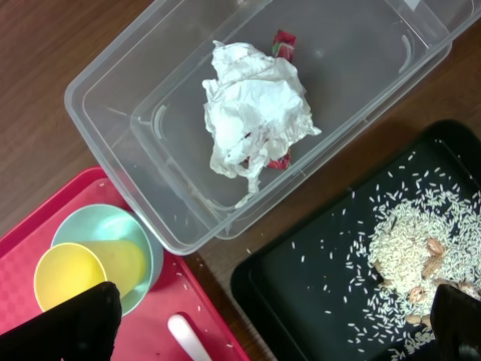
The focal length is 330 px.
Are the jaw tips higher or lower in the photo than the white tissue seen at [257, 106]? lower
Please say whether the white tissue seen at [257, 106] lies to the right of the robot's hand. no
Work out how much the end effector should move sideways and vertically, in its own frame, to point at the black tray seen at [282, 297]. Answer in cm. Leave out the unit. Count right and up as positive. 0.6, -19.0
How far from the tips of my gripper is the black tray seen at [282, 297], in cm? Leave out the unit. 27.1
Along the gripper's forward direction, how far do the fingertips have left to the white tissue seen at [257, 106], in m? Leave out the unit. 0.240
